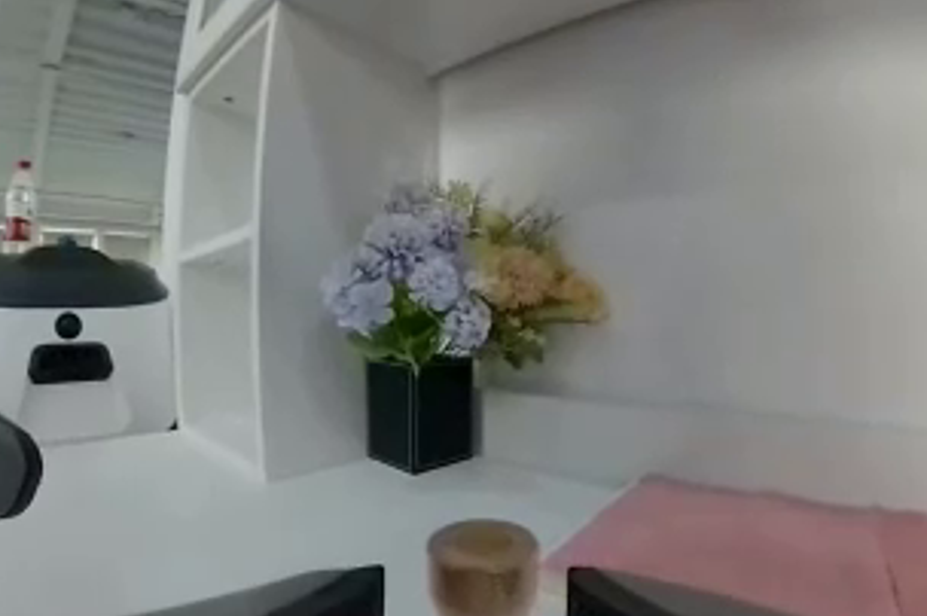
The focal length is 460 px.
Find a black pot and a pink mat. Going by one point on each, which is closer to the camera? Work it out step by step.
Black pot: pixel (422, 413), depth: about 45.1 cm
Pink mat: pixel (885, 574), depth: about 20.0 cm
Depths: 20.0 < 45.1
Closer: pink mat
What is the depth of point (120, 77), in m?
2.007
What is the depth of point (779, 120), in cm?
32.7
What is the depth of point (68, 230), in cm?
296.1
